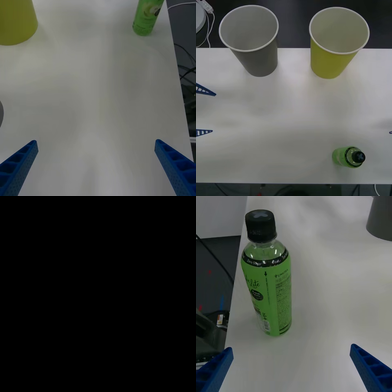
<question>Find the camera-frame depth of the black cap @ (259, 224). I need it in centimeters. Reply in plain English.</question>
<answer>16.0 cm or so.</answer>
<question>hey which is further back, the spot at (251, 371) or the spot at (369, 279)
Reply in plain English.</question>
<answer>Looks like the spot at (369, 279).</answer>
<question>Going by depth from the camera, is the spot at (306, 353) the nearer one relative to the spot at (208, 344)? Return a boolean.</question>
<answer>True</answer>
